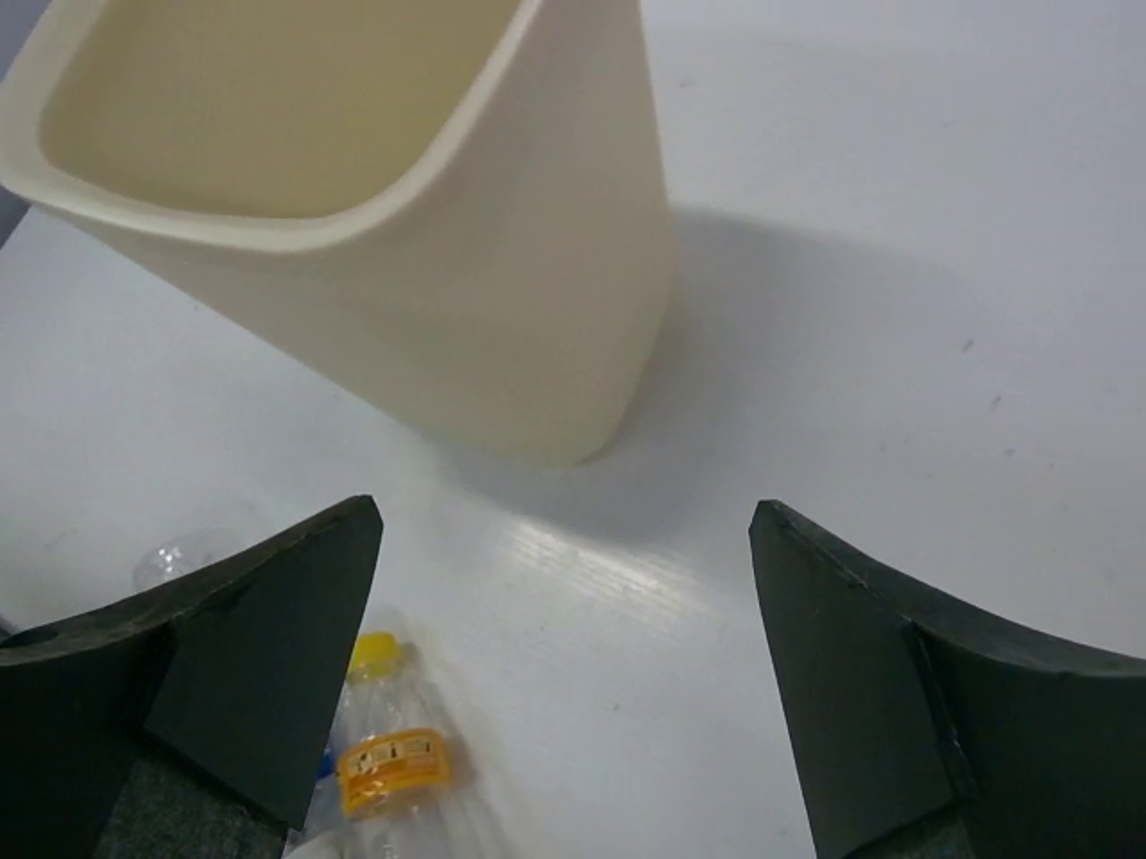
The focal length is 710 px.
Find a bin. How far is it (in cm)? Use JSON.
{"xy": [448, 269], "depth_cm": 22.7}
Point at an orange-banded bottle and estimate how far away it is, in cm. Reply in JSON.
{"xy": [391, 770], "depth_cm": 34.8}
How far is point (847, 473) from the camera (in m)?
0.39
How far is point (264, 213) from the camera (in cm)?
36.3
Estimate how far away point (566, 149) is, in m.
0.26
